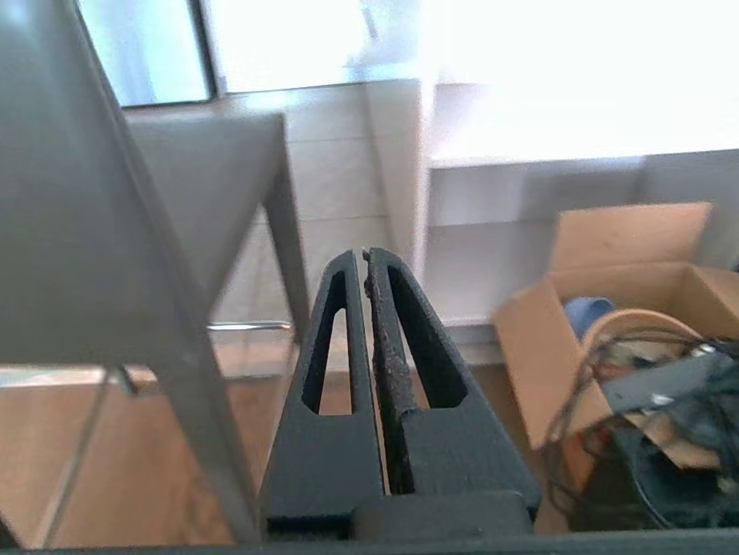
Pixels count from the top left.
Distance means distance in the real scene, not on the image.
The spot at (472, 252) and the spot at (205, 367) sit about 88.8 centimeters from each other.
Relative to the spot at (36, 175), the spot at (472, 252) is further back by 91.7 centimeters.
The distance from the camera to the spot at (700, 25) exceeds that to the spot at (205, 367) by 62.0 centimeters.
When the spot at (135, 435) and the spot at (172, 70) are compared by distance to the camera, the closer is the spot at (135, 435).
The camera sees the spot at (502, 31) at a depth of 98.8 centimeters.
